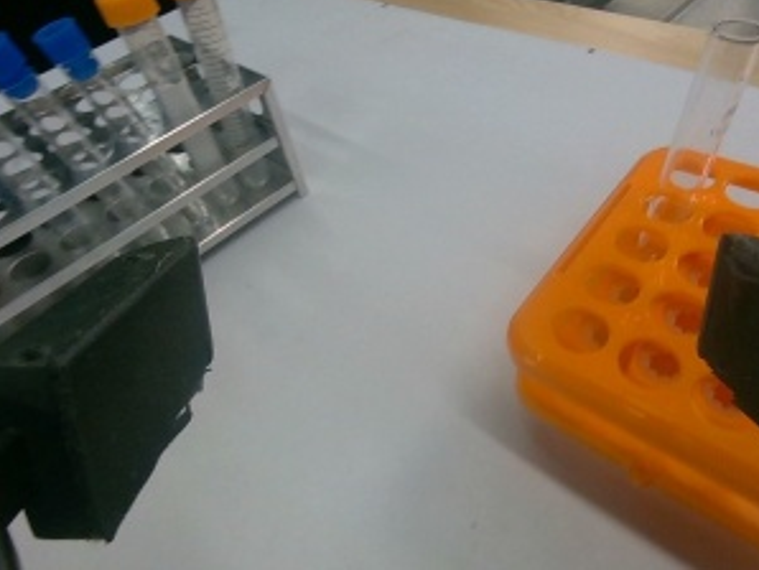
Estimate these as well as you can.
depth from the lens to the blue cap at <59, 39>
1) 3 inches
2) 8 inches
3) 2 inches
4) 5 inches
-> 2
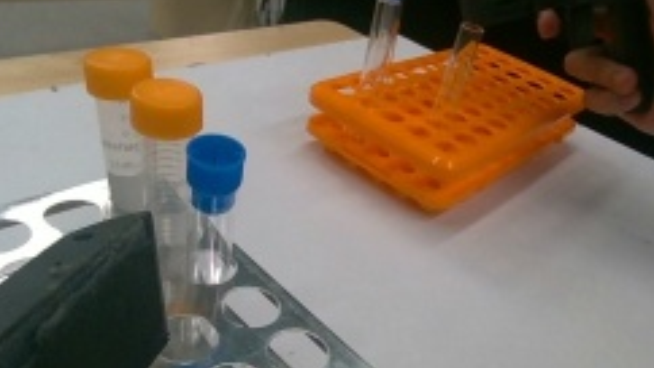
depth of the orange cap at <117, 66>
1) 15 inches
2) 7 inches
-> 2
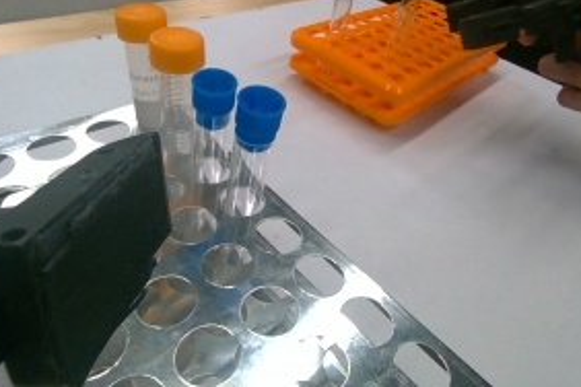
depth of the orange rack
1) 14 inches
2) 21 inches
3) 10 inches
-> 1
